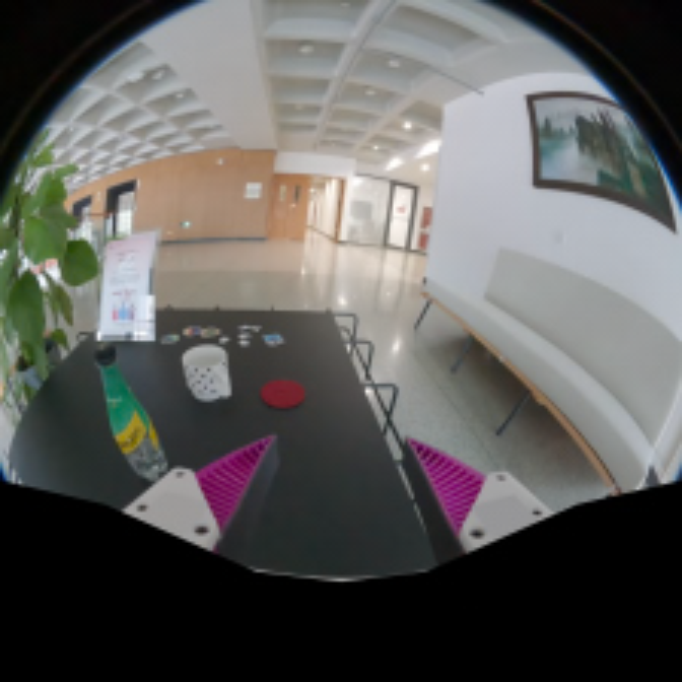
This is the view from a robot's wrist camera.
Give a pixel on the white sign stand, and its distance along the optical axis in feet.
[129, 287], 1.9 ft

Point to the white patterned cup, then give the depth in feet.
[205, 372], 1.4 ft

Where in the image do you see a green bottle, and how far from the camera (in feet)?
[129, 421], 0.7 ft

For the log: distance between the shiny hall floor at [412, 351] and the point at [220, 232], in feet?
23.1 ft.

